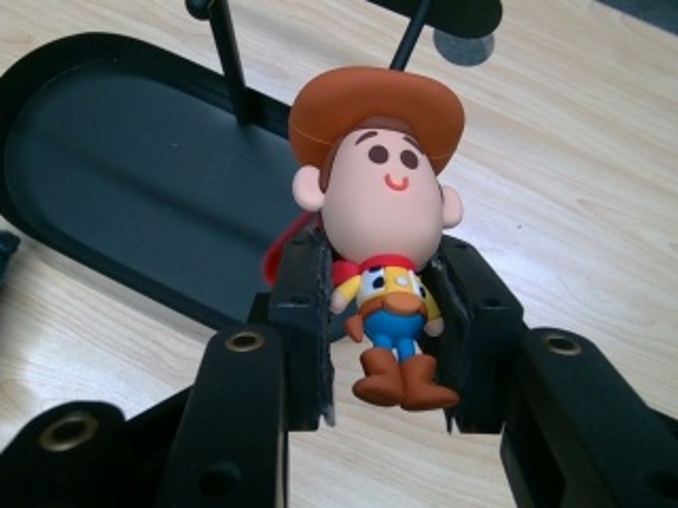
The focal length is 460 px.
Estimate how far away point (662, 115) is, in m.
0.362
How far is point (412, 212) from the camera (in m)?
0.094
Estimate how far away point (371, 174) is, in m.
0.096
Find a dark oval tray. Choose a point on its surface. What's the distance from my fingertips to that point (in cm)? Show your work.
Where the fingertips would meet: at (374, 289), depth ≈ 11.2 cm
Dark oval tray: at (128, 174), depth ≈ 32.4 cm
Forward = object depth - fingertip depth = 32.4 - 11.2 = 21.2 cm
Right of the fingertips ≈ -15.7 cm
Down from the fingertips ≈ -6.5 cm
Distance = √(forward² + right² + down²) = √(21.2² + (-15.7)² + (-6.5)²) = 27.2 cm
